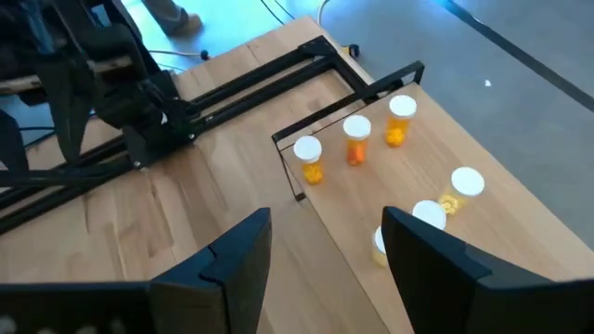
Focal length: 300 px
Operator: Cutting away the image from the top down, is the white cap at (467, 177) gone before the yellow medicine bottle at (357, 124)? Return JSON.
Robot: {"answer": "no"}
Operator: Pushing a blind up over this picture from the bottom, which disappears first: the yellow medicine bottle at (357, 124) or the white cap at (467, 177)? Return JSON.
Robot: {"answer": "the white cap"}
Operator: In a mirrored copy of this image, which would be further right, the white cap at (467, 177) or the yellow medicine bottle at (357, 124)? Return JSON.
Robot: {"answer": "the yellow medicine bottle"}
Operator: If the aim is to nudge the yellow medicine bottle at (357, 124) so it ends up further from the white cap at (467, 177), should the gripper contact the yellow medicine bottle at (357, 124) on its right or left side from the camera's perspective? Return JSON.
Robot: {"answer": "right"}
